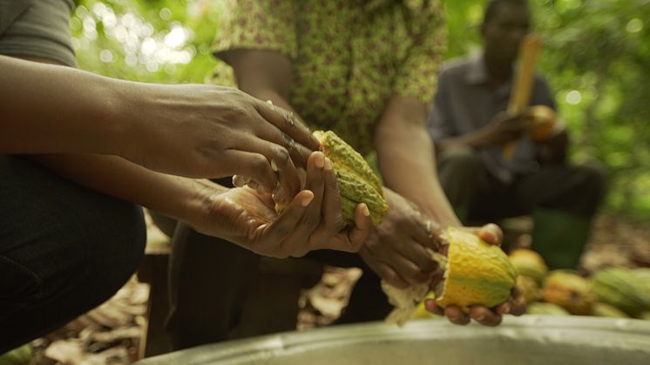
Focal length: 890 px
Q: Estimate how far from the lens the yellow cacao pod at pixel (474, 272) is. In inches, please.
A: 34.7 inches
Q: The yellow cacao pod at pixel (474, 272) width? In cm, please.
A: 8.9 centimeters
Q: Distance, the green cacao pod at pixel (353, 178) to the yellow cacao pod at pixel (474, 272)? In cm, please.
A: 17.7 centimeters
